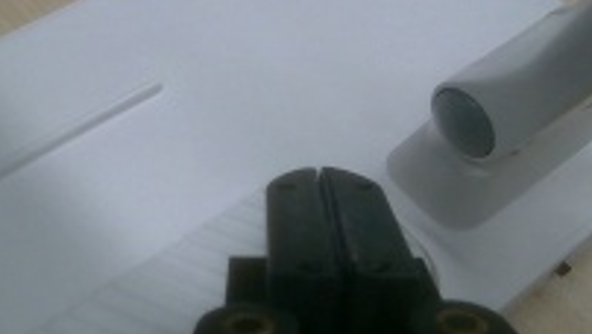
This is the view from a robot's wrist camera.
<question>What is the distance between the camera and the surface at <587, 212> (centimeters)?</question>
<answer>Looks like 12.5 centimeters.</answer>
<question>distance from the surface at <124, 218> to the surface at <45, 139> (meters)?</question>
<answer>Around 0.028 meters.</answer>
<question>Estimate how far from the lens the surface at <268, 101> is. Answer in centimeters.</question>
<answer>Roughly 14.2 centimeters from the viewpoint.</answer>
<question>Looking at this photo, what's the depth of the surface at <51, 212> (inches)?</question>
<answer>About 4.9 inches.</answer>
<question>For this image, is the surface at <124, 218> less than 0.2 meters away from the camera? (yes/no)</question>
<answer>Yes.</answer>
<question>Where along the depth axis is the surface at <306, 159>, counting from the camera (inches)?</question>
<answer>Roughly 5.3 inches.</answer>
